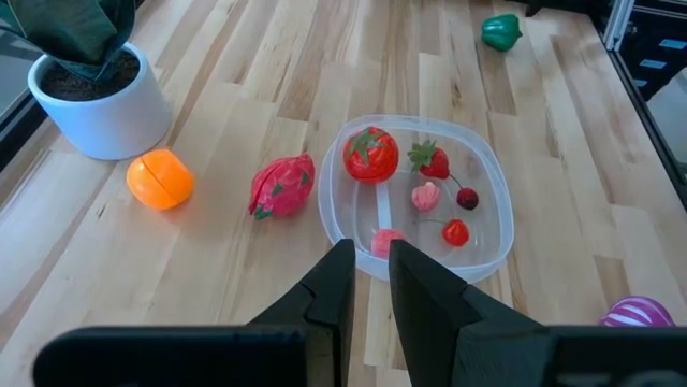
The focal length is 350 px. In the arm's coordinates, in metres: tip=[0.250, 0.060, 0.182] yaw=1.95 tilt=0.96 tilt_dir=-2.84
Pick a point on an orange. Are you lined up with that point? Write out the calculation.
Orange: at (159, 178)
Where the gripper would land, going straight down: (334, 365)
Gap right in the image ~ -0.157 m
Gap up in the image ~ 0.138 m
Image right, in the arm's axes = (cos(yaw), sin(yaw)) = (cos(1.95), sin(1.95)) = (-0.370, 0.929)
Image up, in the arm's axes = (-sin(yaw), cos(yaw)) = (-0.929, -0.370)
Move = gap right * image right + gap up * image up = -0.157 * (-0.370, 0.929) + 0.138 * (-0.929, -0.370) = (-0.070, -0.197) m
New position = tip + move = (0.250, 0.060) + (-0.070, -0.197) = (0.180, -0.137) m
Length of the move = sqrt((-0.070)**2 + (-0.197)**2) = 0.209 m
Lined up (within 0.02 m)? 0.209 >= 0.02, so no
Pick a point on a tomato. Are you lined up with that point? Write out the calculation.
Tomato: at (369, 153)
Where the gripper would land, going straight down: (334, 365)
Gap right in the image ~ 0.027 m
Gap up in the image ~ 0.176 m
Image right, in the arm's axes = (cos(yaw), sin(yaw)) = (cos(1.95), sin(1.95)) = (-0.370, 0.929)
Image up, in the arm's axes = (-sin(yaw), cos(yaw)) = (-0.929, -0.370)
Move = gap right * image right + gap up * image up = 0.027 * (-0.370, 0.929) + 0.176 * (-0.929, -0.370) = (-0.173, -0.040) m
New position = tip + move = (0.250, 0.060) + (-0.173, -0.040) = (0.077, 0.020) m
Length of the move = sqrt((-0.173)**2 + (-0.040)**2) = 0.178 m
Lined up (within 0.02 m)? 0.178 >= 0.02, so no
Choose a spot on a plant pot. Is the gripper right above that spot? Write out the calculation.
Plant pot: at (99, 104)
Where the gripper would land, going straight down: (334, 365)
Gap right in the image ~ -0.217 m
Gap up in the image ~ 0.195 m
Image right, in the arm's axes = (cos(yaw), sin(yaw)) = (cos(1.95), sin(1.95)) = (-0.370, 0.929)
Image up, in the arm's axes = (-sin(yaw), cos(yaw)) = (-0.929, -0.370)
Move = gap right * image right + gap up * image up = -0.217 * (-0.370, 0.929) + 0.195 * (-0.929, -0.370) = (-0.101, -0.274) m
New position = tip + move = (0.250, 0.060) + (-0.101, -0.274) = (0.149, -0.214) m
Length of the move = sqrt((-0.101)**2 + (-0.274)**2) = 0.292 m
Lined up (within 0.02 m)? 0.292 >= 0.02, so no
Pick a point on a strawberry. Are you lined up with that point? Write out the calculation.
Strawberry: at (432, 161)
Where the gripper would land, going straight down: (334, 365)
Gap right in the image ~ 0.098 m
Gap up in the image ~ 0.191 m
Image right, in the arm's axes = (cos(yaw), sin(yaw)) = (cos(1.95), sin(1.95)) = (-0.370, 0.929)
Image up, in the arm's axes = (-sin(yaw), cos(yaw)) = (-0.929, -0.370)
Move = gap right * image right + gap up * image up = 0.098 * (-0.370, 0.929) + 0.191 * (-0.929, -0.370) = (-0.214, 0.020) m
New position = tip + move = (0.250, 0.060) + (-0.214, 0.020) = (0.036, 0.080) m
Length of the move = sqrt((-0.214)**2 + 0.020**2) = 0.215 m
Lined up (within 0.02 m)? 0.215 >= 0.02, so no
